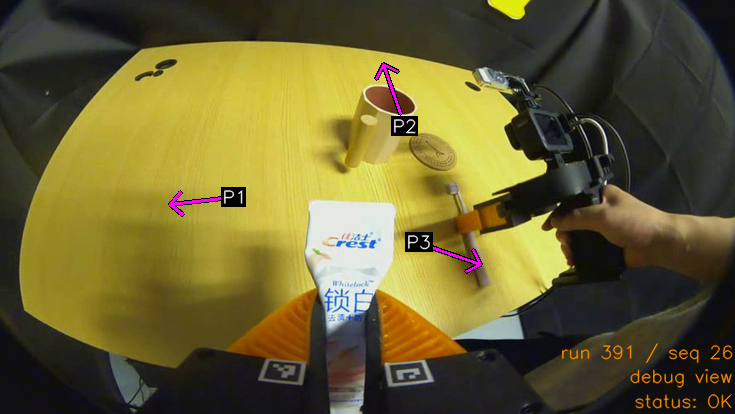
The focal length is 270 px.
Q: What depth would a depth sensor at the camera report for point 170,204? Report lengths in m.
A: 0.258 m from the camera.
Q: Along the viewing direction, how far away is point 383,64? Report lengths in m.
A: I'd estimate 0.584 m.
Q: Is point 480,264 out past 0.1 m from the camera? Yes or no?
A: yes
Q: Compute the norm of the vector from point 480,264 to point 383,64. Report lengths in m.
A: 0.572 m or so.
